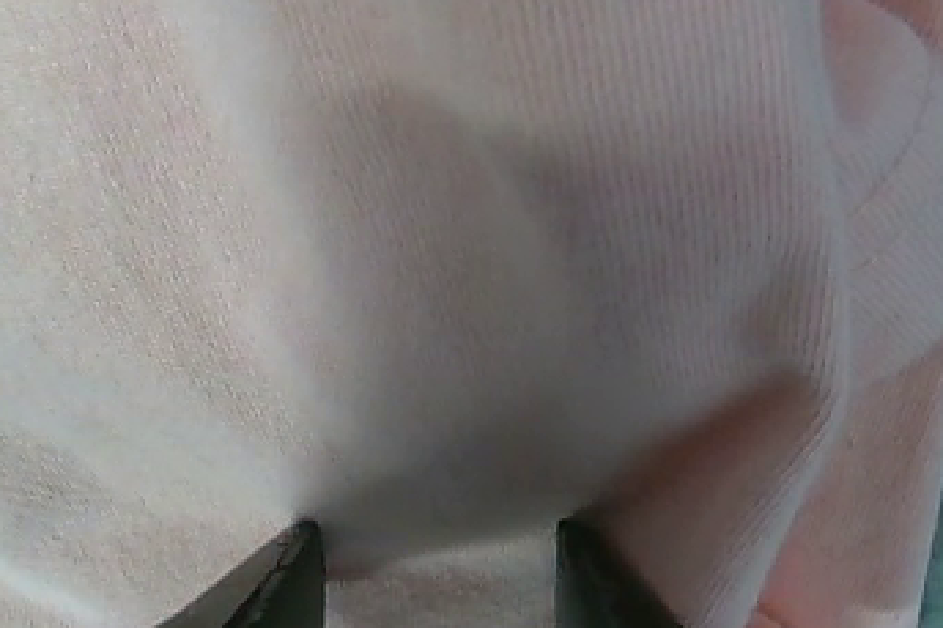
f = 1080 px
The lateral correction needed for the pink cloth @ (119,168) is to the left.
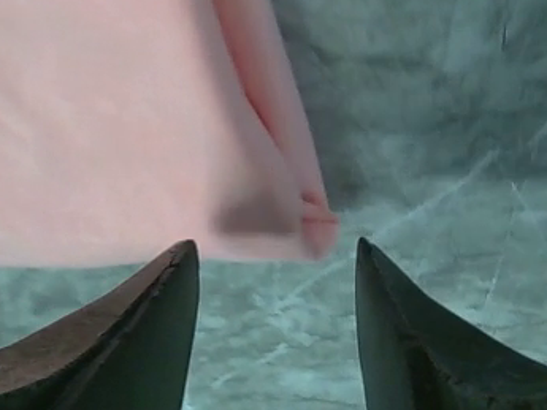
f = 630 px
The lateral correction needed for the pink fabric @ (35,75) is to the left.
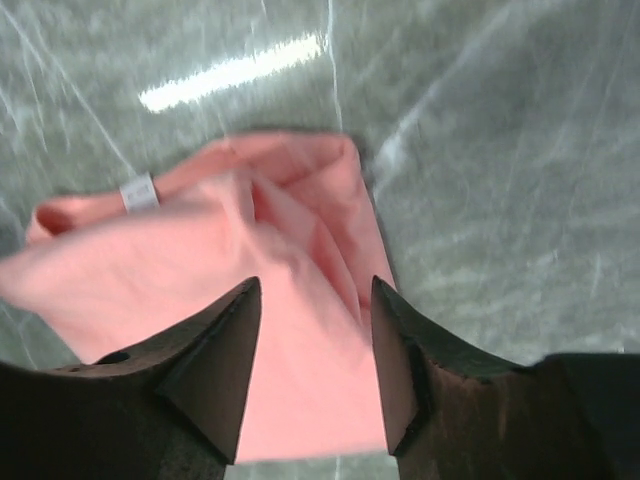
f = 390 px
The lateral correction needed for the pink fabric @ (274,207) is to the left.
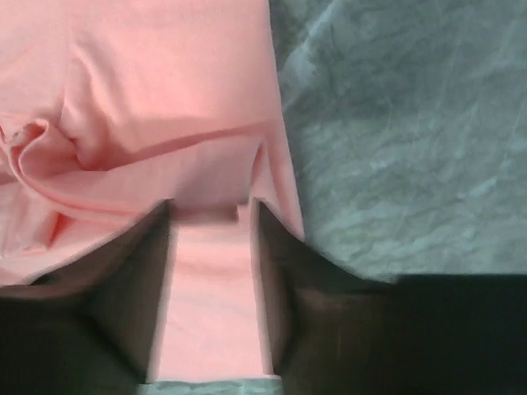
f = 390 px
The lateral correction needed for the pink cloth @ (90,80) is to the left.
